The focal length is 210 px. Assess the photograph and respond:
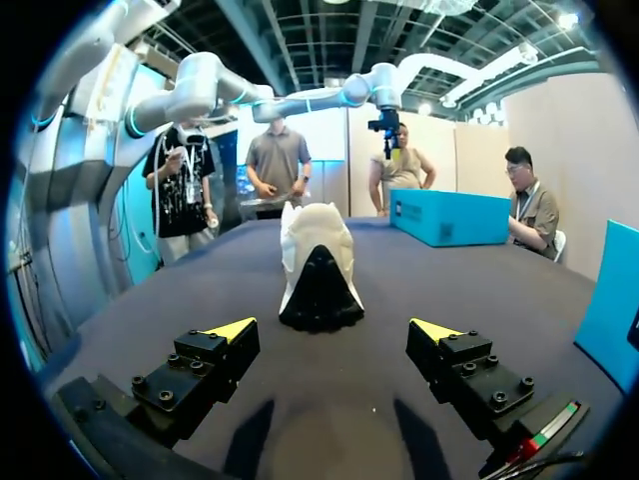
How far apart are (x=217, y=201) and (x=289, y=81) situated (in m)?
3.593

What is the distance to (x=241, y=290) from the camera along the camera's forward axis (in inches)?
11.28

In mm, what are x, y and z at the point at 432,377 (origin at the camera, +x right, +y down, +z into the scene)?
(44, 58, 72)

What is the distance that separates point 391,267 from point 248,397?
31.5 cm

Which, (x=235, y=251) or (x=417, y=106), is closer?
(x=235, y=251)

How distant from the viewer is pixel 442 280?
0.994 feet

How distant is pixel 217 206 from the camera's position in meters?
2.256

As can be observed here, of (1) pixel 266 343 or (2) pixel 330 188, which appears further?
(2) pixel 330 188

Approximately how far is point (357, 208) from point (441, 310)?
1.939 m

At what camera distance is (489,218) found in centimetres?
47.4

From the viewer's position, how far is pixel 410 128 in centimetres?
208.3

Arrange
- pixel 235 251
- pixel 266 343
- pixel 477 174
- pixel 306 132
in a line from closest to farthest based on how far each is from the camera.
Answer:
pixel 266 343 → pixel 235 251 → pixel 306 132 → pixel 477 174

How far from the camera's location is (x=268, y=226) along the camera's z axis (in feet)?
2.709

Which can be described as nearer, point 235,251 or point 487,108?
point 235,251

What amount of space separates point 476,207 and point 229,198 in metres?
2.446

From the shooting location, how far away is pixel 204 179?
1098 millimetres

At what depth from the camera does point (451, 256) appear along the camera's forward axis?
0.413 meters

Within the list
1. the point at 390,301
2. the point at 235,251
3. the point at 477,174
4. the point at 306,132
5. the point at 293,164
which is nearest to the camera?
the point at 390,301

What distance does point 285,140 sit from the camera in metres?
1.369

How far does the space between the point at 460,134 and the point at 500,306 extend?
2775 mm

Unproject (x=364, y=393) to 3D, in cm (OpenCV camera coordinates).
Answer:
(2.3, 10.7, 12.5)

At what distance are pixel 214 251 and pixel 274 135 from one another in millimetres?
1201

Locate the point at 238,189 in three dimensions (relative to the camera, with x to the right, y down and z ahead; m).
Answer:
(-1.104, -0.651, 2.191)
